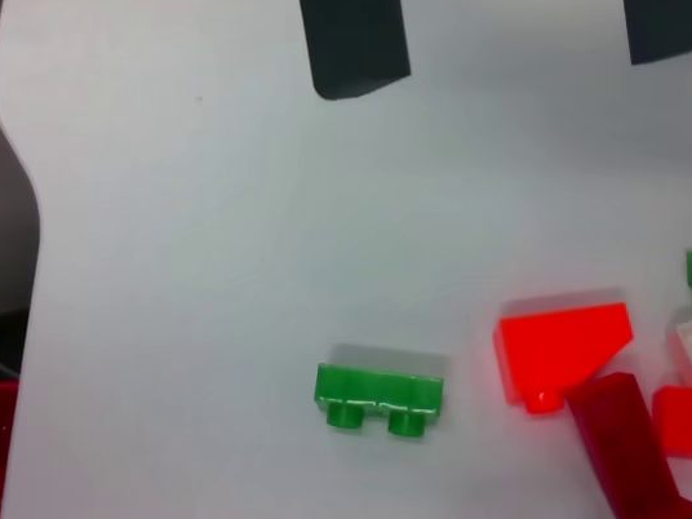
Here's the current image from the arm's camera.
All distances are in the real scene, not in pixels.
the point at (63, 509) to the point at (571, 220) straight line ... 155 mm
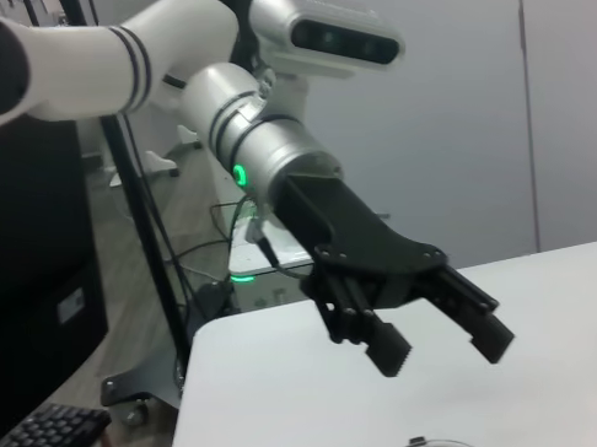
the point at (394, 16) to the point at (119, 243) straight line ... 2453 mm
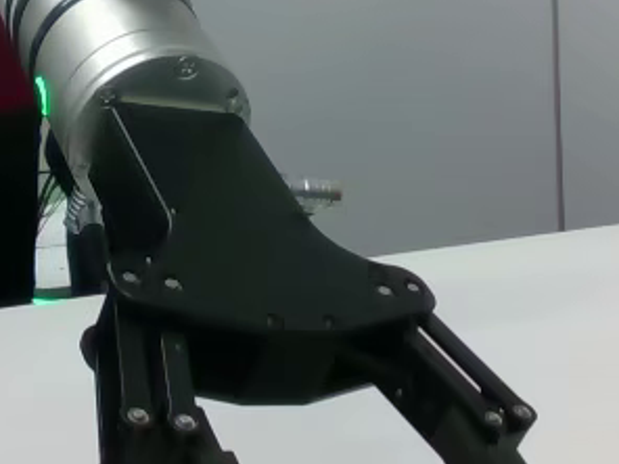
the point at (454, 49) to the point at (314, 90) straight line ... 82 mm
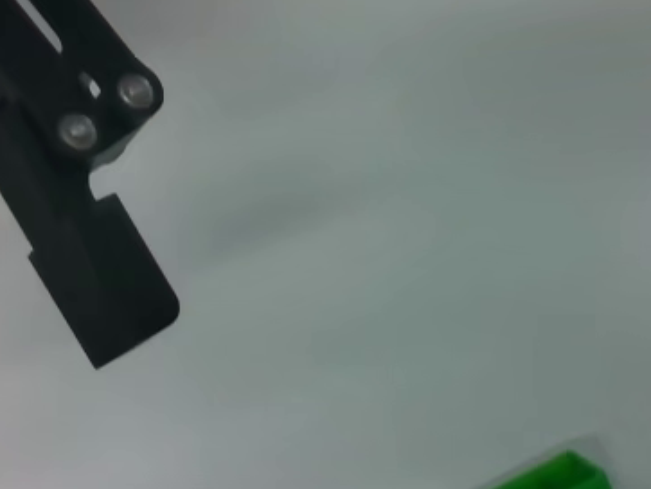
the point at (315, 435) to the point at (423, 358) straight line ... 27 mm
